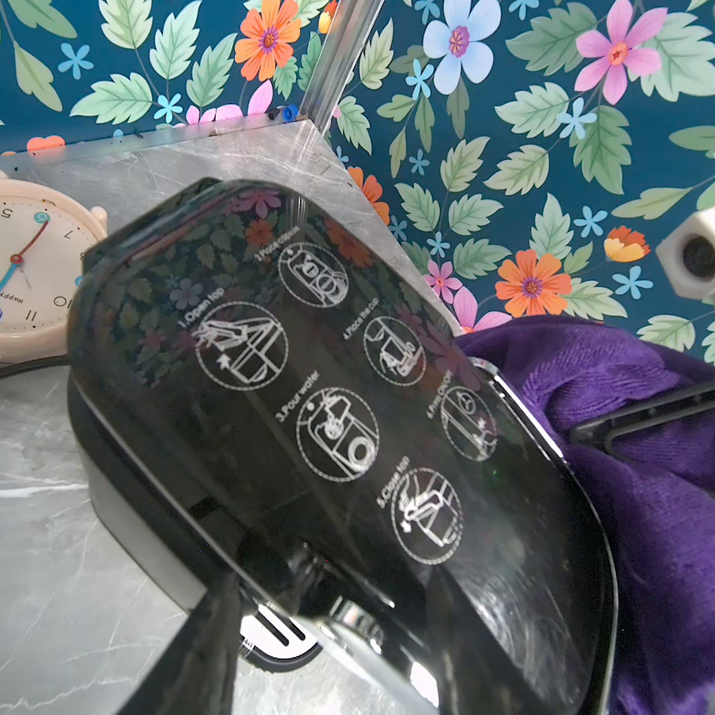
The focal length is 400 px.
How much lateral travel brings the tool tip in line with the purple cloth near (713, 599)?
9.8 cm right

